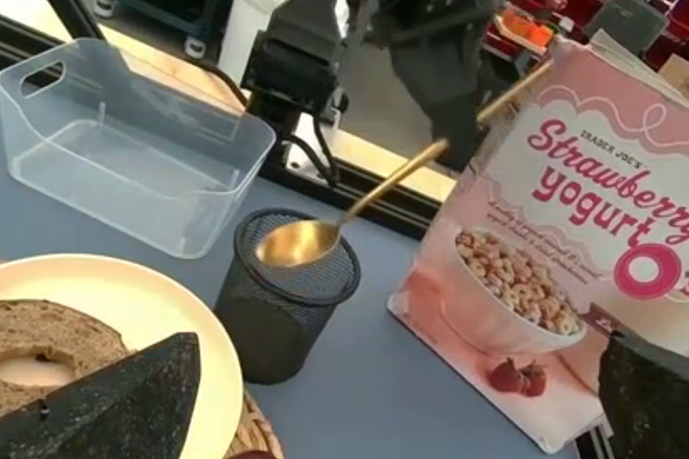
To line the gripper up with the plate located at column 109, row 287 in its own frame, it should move 168mm left and 89mm down.
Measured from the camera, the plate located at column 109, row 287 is 363mm away.
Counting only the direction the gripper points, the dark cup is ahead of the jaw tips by 212mm.
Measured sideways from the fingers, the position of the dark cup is 52mm left.
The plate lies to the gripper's left.
